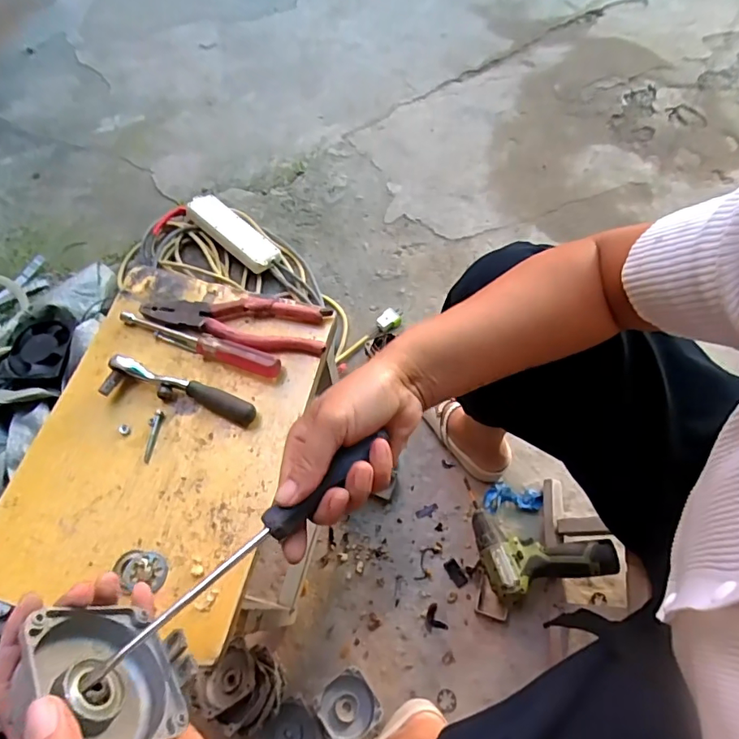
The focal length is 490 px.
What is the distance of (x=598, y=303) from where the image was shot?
0.39 meters

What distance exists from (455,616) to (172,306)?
2.100ft

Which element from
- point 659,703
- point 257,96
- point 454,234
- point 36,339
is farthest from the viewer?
point 257,96

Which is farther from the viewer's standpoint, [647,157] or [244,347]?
[647,157]

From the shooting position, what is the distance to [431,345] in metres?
0.35

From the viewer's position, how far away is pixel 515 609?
2.562ft

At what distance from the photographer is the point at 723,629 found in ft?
0.82

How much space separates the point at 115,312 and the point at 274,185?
0.79 m

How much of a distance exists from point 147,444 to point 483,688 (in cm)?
63.1

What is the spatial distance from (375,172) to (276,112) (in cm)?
34.4

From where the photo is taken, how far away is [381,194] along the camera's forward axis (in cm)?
115.5

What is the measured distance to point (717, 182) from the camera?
1152 millimetres

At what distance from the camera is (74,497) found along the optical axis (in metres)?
0.43

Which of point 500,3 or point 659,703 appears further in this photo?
point 500,3

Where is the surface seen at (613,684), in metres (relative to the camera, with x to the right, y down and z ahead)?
(0.204, 0.263, 0.409)

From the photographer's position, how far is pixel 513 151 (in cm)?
121.7

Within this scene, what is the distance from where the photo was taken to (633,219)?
1.13 m

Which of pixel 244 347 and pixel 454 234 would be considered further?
pixel 454 234

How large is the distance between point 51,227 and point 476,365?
3.952ft

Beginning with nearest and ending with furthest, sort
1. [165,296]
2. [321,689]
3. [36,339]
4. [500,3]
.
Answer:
[165,296] < [321,689] < [36,339] < [500,3]

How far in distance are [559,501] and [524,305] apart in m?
0.60

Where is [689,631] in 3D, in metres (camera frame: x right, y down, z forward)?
(0.190, 0.156, 0.292)

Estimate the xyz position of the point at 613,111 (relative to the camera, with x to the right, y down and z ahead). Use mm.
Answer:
(632, -668, 1269)
